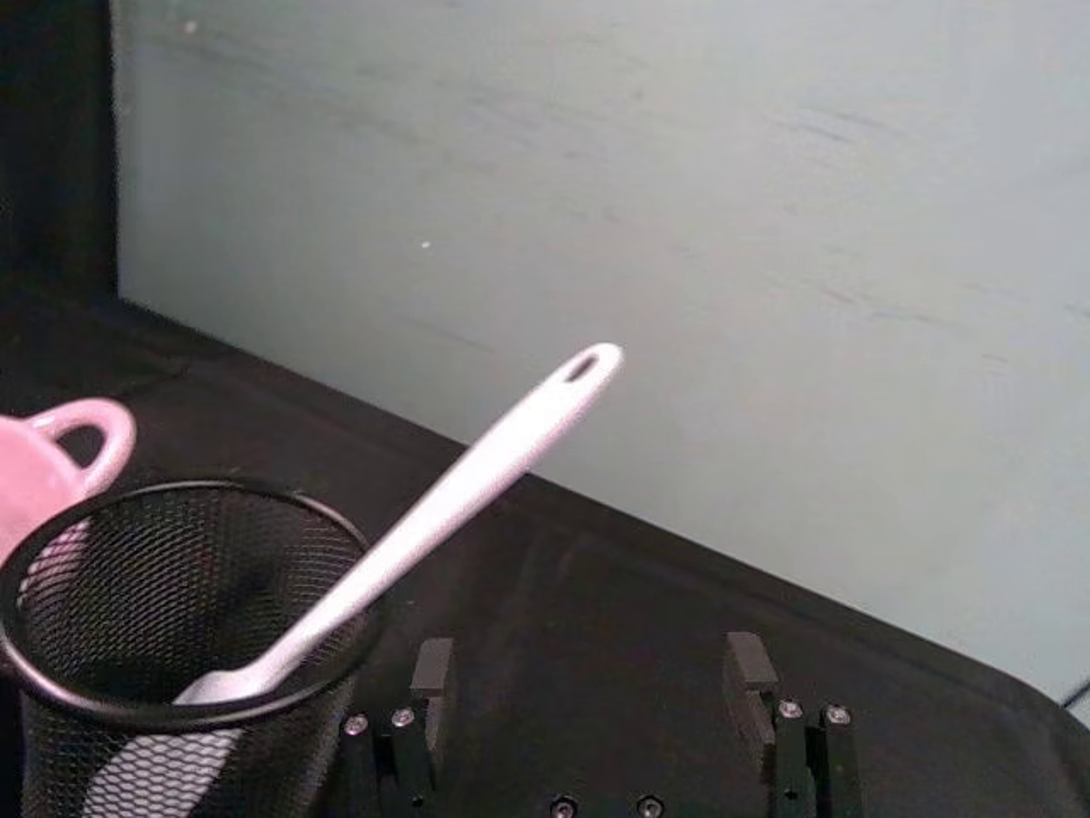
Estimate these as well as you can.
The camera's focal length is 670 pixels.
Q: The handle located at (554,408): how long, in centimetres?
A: close to 13.1 cm
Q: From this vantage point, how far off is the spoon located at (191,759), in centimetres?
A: Roughly 13.9 cm from the viewpoint.
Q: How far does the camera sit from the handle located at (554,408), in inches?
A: The handle located at (554,408) sits about 6.8 in away.
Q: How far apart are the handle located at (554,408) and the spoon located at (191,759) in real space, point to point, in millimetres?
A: approx 111 mm
